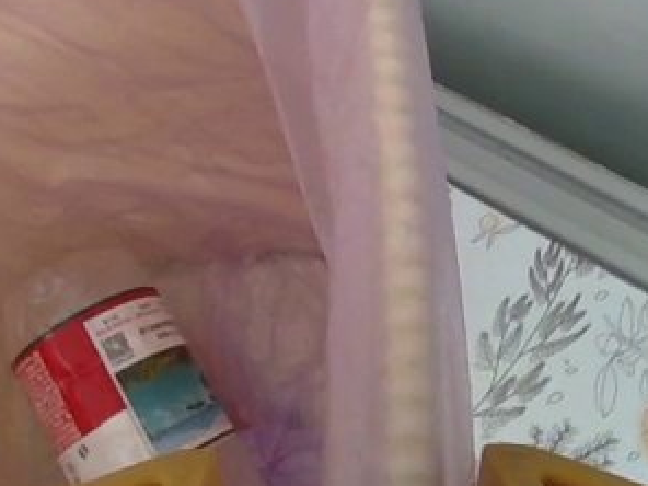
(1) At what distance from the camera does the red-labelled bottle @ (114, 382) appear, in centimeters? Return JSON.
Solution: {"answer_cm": 32.0}
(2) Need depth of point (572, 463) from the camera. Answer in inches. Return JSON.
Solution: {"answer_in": 3.5}
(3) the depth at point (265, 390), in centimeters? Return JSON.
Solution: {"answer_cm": 37.5}
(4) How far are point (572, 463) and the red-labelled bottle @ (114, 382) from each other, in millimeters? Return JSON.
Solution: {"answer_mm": 255}
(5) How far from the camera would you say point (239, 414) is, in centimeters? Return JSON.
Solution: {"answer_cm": 37.3}
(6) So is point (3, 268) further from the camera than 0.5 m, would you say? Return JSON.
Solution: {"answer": false}
